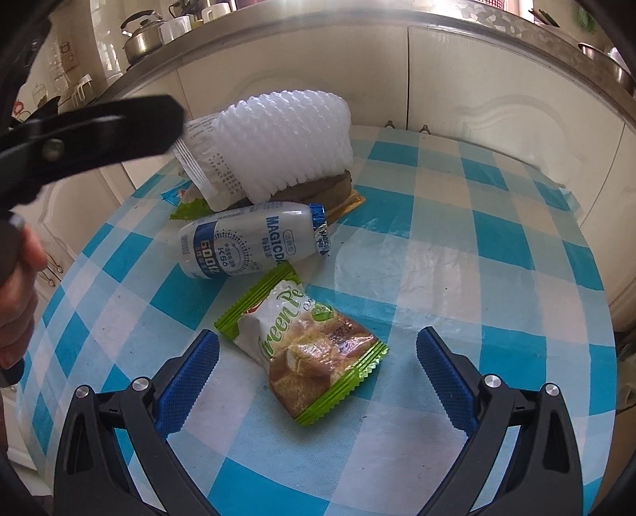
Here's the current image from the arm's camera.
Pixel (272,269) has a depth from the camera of 14.2 cm.
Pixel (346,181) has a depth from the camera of 17.8 cm.
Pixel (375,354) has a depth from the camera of 11.0 cm.
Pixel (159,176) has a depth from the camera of 30.0 cm.
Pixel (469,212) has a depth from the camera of 18.2 cm.
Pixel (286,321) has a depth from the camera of 11.4 cm.
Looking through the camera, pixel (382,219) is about 18.4 cm away.
